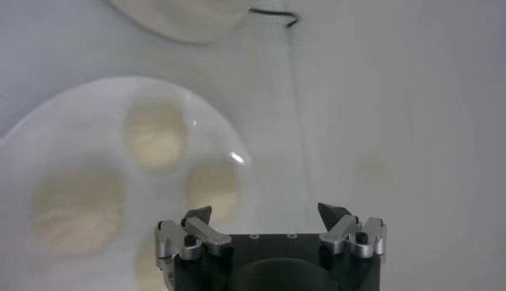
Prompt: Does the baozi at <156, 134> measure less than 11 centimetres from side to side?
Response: Yes

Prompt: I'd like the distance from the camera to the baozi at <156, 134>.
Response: 0.34 metres

